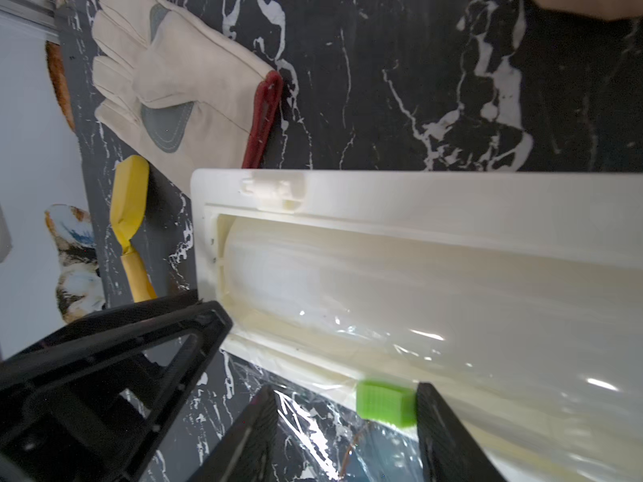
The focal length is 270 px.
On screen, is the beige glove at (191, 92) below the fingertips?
No.
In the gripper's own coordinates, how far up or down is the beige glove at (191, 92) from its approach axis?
Move 9.3 cm up.
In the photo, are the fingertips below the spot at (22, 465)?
No.
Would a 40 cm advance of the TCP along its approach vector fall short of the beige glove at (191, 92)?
No
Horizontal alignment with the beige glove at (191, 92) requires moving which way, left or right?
Pretty sure it's left.
